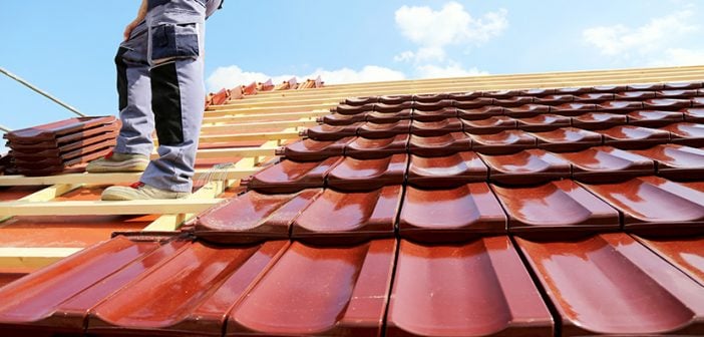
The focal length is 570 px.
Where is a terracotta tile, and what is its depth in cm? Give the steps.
Location: (556, 209)
Endpoints: (501, 204), (618, 215)
Span in the image = √((618 − 501)² + (215 − 204)²) = 118 px
Real span ≈ 24.2 cm
Depth = focal length × real span / span in the image = 570 × 24.2 / 118 = 116.9 cm
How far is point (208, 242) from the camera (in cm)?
121.0
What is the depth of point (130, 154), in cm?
216.3
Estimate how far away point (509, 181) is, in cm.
137.4
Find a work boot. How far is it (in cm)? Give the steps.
Location: (139, 193)
Endpoints: (102, 193), (190, 194)
Span in the image = √((190 − 102)² + (194 − 193)²) = 88 px
Real span ≈ 27.6 cm
Depth = focal length × real span / span in the image = 570 × 27.6 / 88 = 178.8 cm
